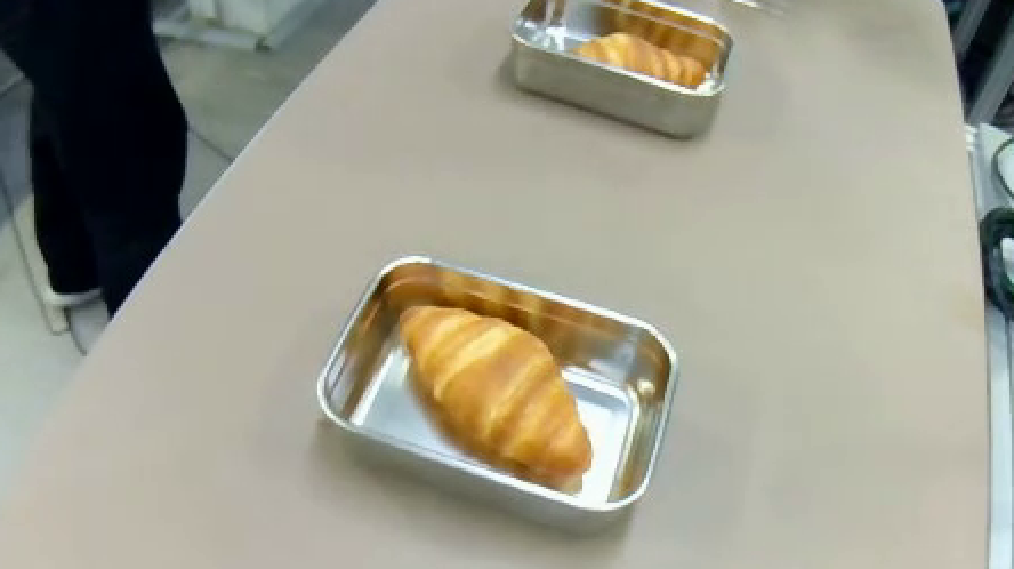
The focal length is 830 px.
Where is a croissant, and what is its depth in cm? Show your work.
Pixel: (492, 378)
Opposite edges: (441, 306), (562, 483)
Size in the image = √((562 − 441)² + (483 − 306)²) = 214 px
Actual size ≈ 12.9 cm
Depth = focal length × actual size ÷ size in the image = 830 × 12.9 ÷ 214 = 50.0 cm
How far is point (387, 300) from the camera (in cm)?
49.8
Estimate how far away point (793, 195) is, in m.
0.646
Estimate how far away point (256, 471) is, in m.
0.464
